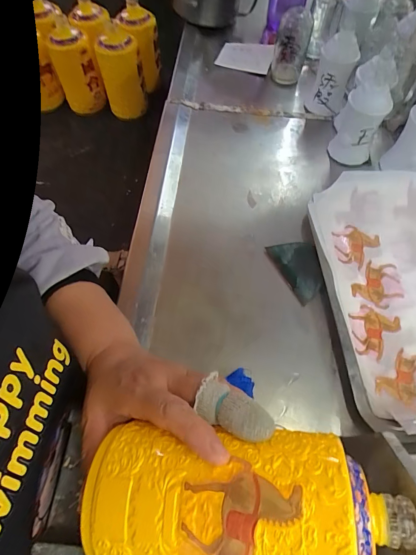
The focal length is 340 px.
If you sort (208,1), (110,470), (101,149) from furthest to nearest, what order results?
1. (101,149)
2. (208,1)
3. (110,470)

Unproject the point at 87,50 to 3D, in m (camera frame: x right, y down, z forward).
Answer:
(-0.257, -0.482, 0.728)

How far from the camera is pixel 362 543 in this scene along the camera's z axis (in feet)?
0.576

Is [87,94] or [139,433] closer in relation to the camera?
[139,433]

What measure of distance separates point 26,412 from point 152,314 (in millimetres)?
163

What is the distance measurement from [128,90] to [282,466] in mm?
762

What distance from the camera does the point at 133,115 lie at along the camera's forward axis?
774 millimetres

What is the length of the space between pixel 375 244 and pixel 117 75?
2.022ft

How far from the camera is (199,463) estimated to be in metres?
0.202

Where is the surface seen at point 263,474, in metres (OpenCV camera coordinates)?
(0.031, 0.110, 0.191)

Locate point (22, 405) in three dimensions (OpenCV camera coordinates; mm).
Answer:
(-127, 87, 234)

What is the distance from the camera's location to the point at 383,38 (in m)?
0.501

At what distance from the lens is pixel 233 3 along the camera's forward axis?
2.091 ft

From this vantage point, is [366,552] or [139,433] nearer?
[366,552]

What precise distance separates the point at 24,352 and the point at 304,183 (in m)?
0.395

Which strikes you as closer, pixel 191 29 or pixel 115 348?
pixel 115 348

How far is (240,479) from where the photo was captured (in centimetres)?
19.1

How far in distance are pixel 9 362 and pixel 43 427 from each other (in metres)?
0.055

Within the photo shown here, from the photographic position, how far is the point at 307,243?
42.2 centimetres

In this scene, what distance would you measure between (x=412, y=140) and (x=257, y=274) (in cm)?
27.1

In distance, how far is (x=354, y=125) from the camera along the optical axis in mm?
466

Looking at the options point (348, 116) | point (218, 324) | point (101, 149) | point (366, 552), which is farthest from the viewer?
point (101, 149)

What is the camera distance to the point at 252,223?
0.451 metres
